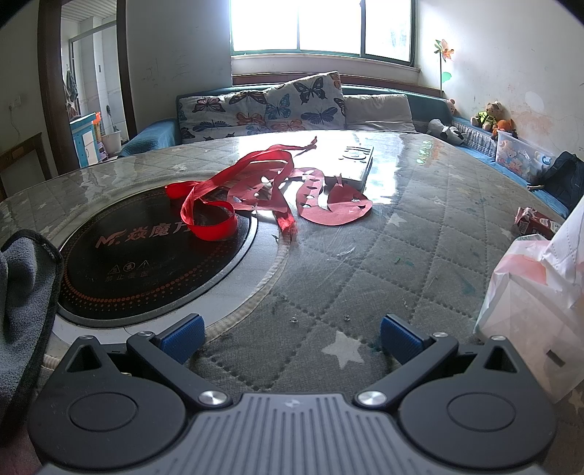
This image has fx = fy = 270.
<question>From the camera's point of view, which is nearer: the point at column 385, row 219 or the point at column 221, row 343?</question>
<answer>the point at column 221, row 343</answer>
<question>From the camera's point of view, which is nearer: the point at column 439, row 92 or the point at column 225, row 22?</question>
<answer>the point at column 225, row 22</answer>
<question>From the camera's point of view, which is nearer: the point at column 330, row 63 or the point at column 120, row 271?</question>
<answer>the point at column 120, row 271</answer>
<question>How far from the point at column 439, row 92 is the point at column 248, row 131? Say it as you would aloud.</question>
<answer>six feet</answer>
